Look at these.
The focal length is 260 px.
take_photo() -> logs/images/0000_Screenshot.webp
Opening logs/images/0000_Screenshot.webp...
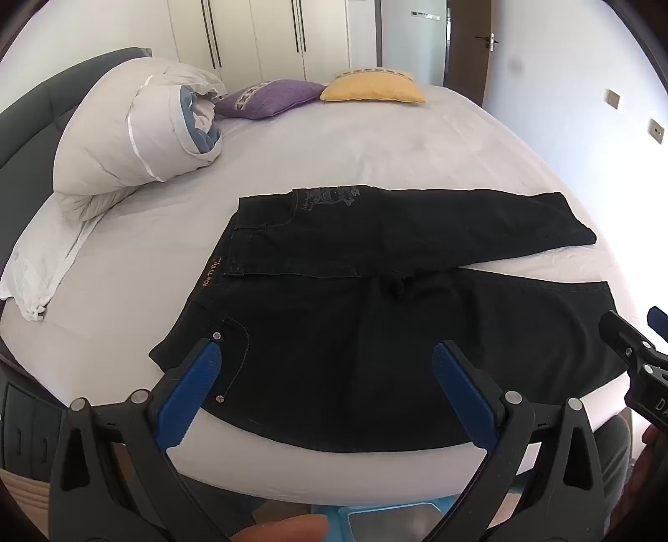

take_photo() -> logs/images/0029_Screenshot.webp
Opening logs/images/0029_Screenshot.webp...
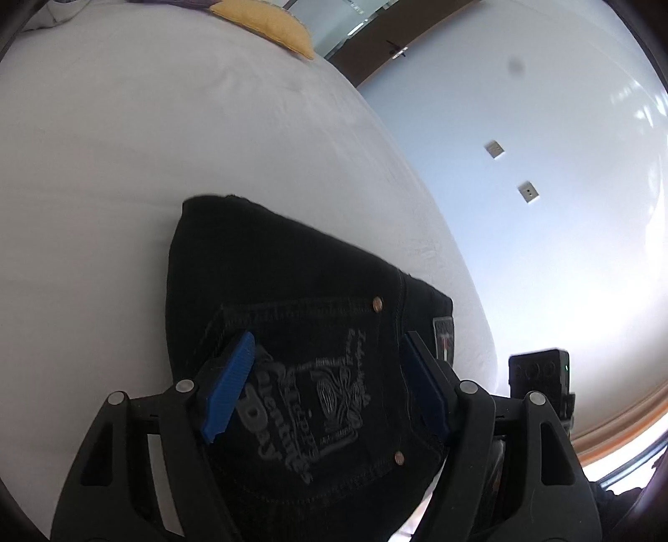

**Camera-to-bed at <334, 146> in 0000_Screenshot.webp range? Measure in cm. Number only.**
69.8

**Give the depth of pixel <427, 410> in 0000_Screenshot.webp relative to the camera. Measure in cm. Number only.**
26.4

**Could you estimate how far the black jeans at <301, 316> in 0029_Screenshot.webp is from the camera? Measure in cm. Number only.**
14.8

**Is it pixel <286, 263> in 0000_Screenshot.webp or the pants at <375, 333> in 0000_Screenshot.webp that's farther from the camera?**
pixel <286, 263> in 0000_Screenshot.webp

